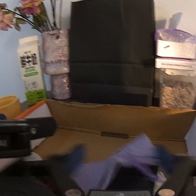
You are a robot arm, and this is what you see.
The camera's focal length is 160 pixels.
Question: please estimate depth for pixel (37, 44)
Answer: 48.0 cm

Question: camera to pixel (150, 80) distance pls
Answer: 39.8 cm

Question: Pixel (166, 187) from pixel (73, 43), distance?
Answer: 46.9 cm

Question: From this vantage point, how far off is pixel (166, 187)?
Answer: 5.4 cm

